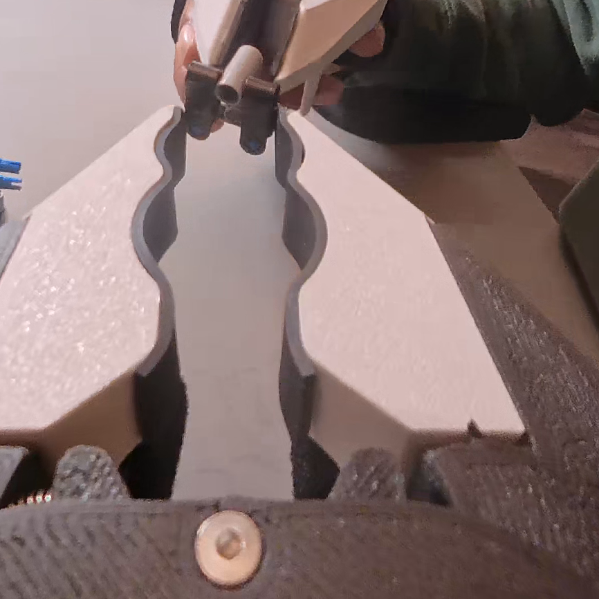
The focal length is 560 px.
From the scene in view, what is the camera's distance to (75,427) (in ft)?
0.220

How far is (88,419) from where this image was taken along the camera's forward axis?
0.068 m

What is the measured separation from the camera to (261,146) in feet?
0.469

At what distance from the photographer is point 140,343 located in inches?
2.96

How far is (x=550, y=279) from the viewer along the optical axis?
0.308 m

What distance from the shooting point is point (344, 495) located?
65mm

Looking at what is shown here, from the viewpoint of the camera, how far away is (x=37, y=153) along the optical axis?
0.258 m

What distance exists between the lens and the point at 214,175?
287 mm

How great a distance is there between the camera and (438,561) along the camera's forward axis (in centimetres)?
5.8

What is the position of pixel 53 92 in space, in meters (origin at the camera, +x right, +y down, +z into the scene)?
(-0.146, -0.122, 0.296)
